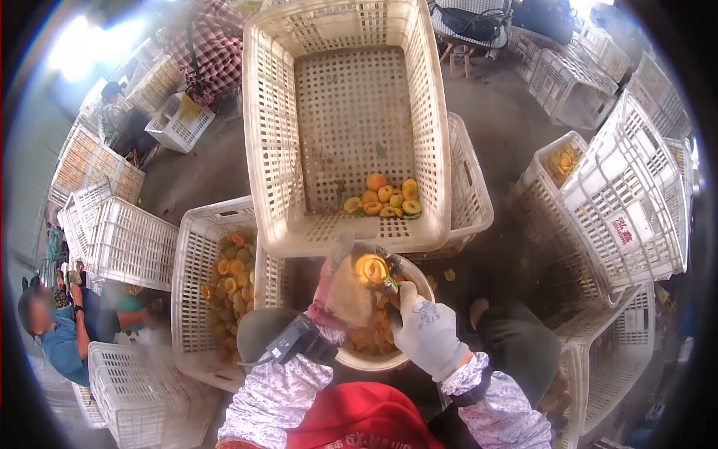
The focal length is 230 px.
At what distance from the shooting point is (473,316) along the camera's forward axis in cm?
56.4

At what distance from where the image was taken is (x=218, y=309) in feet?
2.143

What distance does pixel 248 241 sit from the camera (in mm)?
718

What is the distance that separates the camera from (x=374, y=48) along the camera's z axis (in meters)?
0.477

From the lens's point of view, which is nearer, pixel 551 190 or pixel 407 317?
pixel 407 317

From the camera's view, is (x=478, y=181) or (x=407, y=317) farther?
(x=478, y=181)

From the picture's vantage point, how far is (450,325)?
10.30 inches

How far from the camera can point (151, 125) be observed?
3.136ft

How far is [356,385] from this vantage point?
0.371m

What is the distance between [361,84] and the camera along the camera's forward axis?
1.760 feet

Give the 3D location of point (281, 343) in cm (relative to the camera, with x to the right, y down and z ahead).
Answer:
(-9.1, 12.9, 24.5)

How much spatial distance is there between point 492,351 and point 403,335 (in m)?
0.170

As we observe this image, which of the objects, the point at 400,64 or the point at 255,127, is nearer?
the point at 255,127

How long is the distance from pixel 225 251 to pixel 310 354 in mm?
616

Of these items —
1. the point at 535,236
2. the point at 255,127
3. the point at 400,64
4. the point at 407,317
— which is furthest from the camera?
the point at 535,236

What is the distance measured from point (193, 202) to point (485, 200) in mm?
1224

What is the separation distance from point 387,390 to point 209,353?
59.7 cm

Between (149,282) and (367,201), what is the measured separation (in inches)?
33.80

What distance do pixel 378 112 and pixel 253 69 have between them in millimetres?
350

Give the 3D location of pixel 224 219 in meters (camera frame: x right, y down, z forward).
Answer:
(-0.419, -0.053, 0.639)

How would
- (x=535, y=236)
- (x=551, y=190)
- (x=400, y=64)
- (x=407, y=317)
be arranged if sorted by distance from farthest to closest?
(x=535, y=236) > (x=400, y=64) > (x=551, y=190) > (x=407, y=317)

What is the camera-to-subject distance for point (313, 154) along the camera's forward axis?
0.619 m

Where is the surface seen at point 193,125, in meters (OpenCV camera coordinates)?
(-1.005, -0.678, 1.019)
